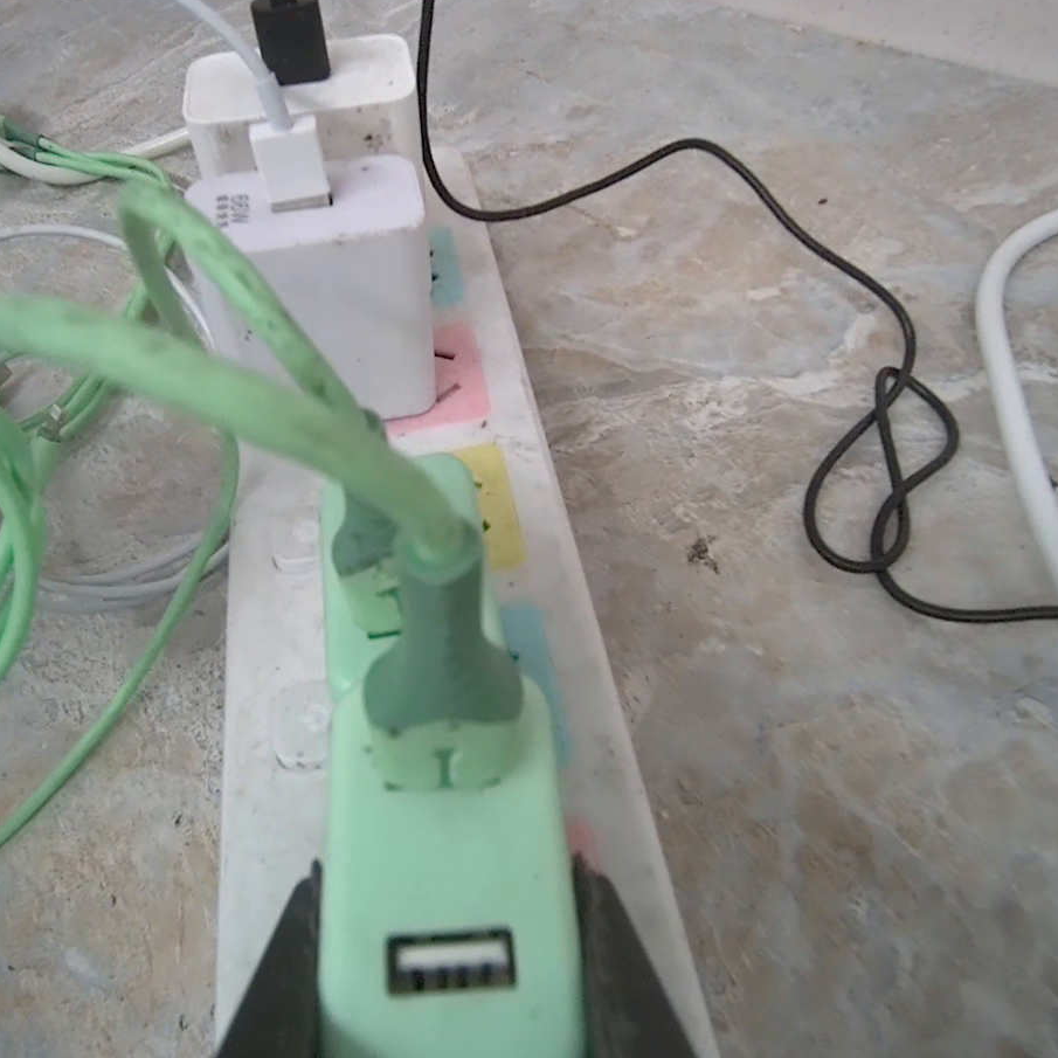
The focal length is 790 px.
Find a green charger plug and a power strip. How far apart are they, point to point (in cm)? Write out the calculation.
Green charger plug: pixel (449, 912), depth ≈ 7.8 cm
Power strip: pixel (481, 420), depth ≈ 19.4 cm
Offset across the image ≈ 5.3 cm
Depth offset = 19.4 - 7.8 = 11.6 cm
Straight-line distance = √(offset across the image² + depth offset²) = √(5.3² + 11.6²) = 12.8 cm
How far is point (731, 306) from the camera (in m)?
0.260
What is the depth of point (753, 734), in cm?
17.7
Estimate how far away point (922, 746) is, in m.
0.173
